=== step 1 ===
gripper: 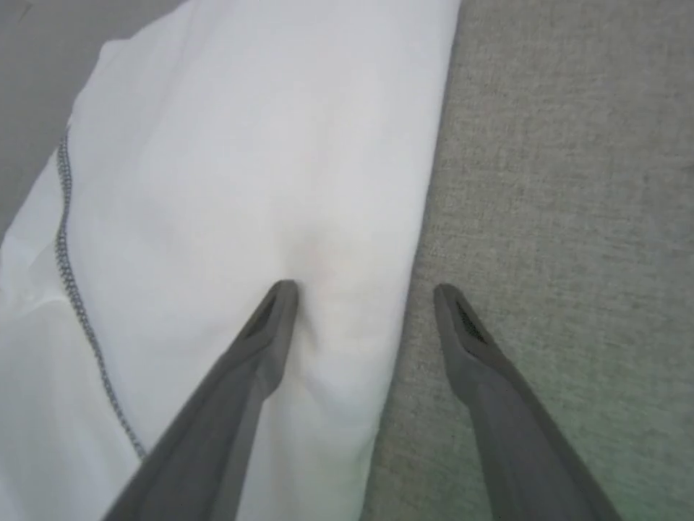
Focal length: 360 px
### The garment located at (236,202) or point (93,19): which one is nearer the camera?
the garment located at (236,202)

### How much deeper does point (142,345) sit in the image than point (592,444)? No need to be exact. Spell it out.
two inches

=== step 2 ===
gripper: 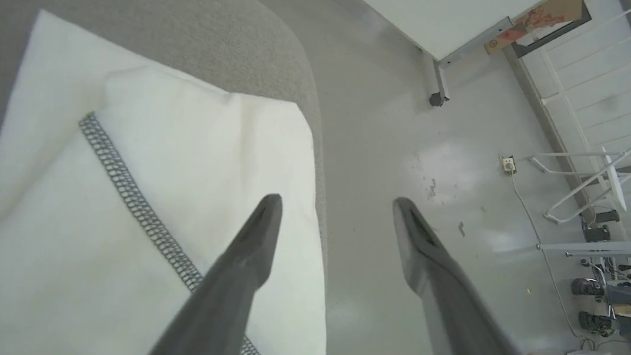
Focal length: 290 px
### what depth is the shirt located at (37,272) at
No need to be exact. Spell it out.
four inches

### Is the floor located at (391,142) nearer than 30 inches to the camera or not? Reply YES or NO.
NO

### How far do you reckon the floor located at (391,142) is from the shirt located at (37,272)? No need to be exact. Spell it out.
thirty-eight inches

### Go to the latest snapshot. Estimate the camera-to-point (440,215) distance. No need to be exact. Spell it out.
forty inches

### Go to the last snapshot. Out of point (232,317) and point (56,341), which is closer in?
point (232,317)

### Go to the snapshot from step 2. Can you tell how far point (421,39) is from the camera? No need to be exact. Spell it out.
forty-three inches

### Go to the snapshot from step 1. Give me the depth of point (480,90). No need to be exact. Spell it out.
four inches

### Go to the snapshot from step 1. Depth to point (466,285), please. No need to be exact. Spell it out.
four inches

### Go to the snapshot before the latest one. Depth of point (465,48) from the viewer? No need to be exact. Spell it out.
four inches

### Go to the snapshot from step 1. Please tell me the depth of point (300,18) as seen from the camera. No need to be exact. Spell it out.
five inches

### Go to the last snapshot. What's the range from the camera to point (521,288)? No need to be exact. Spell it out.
forty-eight inches

